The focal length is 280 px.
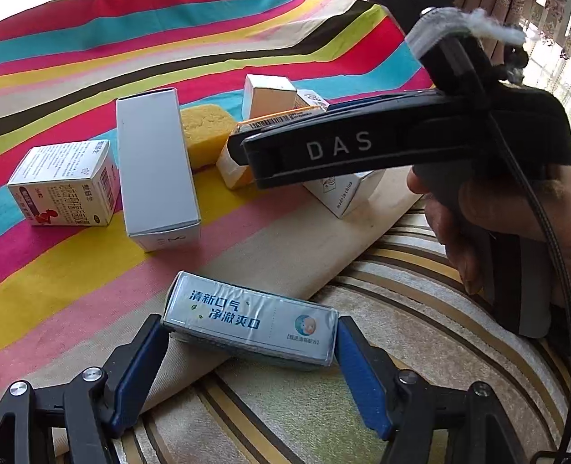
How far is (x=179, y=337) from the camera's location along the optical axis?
112 millimetres

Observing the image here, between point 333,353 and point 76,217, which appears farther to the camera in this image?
point 76,217

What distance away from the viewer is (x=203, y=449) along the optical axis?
0.287 ft

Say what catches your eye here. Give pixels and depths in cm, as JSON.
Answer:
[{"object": "striped cloth", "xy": [27, 257], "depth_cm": 12.1}, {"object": "red-and-white medicine box", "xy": [68, 184], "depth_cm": 11.8}, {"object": "light-blue box", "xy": [254, 321], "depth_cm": 10.4}, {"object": "striped cushion", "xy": [300, 453], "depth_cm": 8.6}]

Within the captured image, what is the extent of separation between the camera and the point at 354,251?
0.19 metres

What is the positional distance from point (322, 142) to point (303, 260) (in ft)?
0.31

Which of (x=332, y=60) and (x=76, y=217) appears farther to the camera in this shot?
(x=332, y=60)

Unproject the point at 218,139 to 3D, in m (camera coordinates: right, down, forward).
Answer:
(-0.046, -0.065, 0.184)

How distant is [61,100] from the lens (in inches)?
9.36

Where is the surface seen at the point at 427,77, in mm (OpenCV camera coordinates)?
(307, -321, 468)

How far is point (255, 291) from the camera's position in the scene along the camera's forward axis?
0.360 feet

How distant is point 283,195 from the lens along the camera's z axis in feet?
0.66

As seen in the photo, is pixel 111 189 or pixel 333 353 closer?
pixel 333 353

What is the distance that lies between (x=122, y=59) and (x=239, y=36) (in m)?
0.27

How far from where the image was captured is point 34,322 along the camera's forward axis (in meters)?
0.10

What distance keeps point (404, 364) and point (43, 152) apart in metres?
0.24

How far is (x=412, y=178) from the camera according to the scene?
156mm
